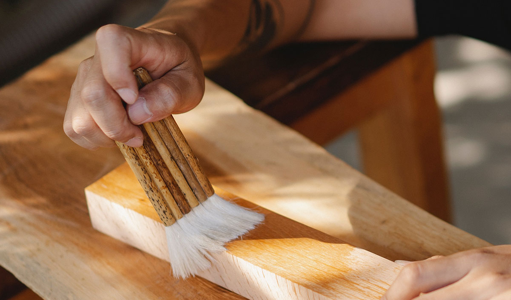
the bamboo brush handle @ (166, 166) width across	42 mm
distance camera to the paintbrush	536 mm
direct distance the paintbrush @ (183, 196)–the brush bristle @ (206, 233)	32 mm
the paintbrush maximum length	144 mm
